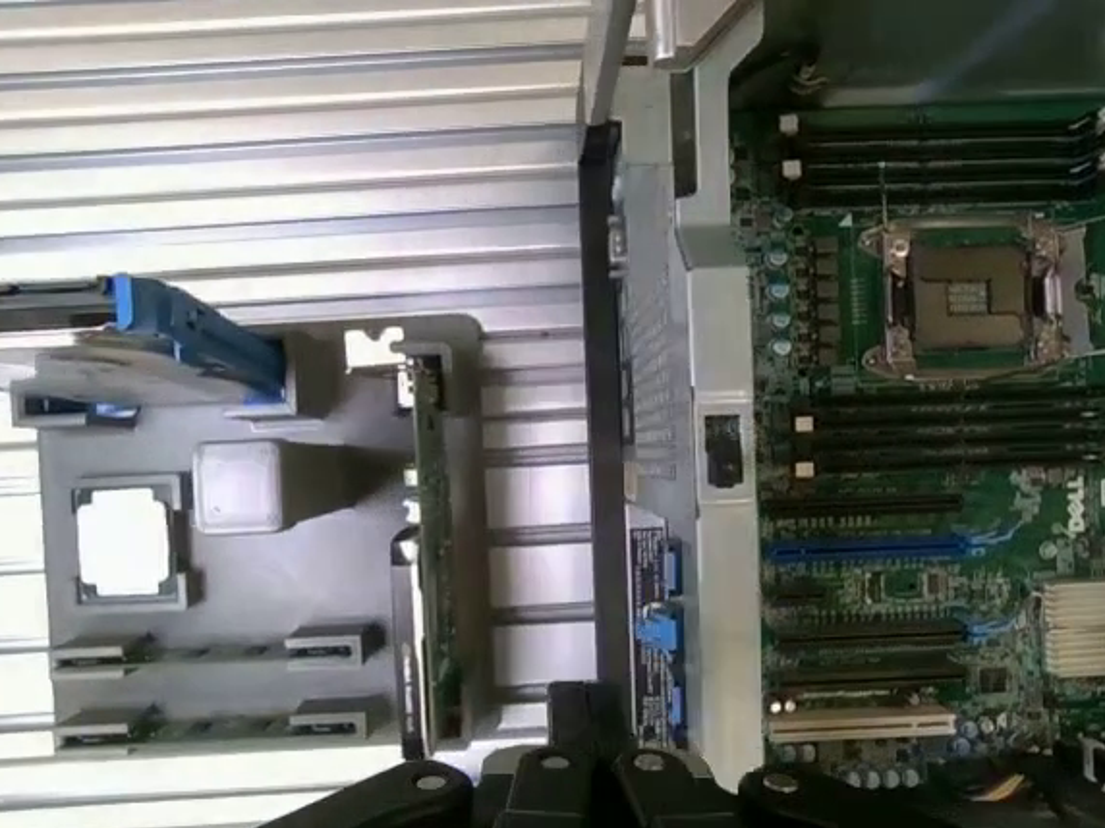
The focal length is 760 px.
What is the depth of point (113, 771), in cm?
37.7
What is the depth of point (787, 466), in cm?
35.4
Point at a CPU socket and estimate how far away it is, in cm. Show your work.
Position in the image: (974, 280)
Endpoints: (885, 298), (1061, 298)
Apparent span = 1061 - 885 = 176 px
Actual span: about 7.9 cm
Depth = focal length * actual span / apparent span = 760 * 7.9 / 176 = 34.1 cm
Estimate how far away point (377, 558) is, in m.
0.370
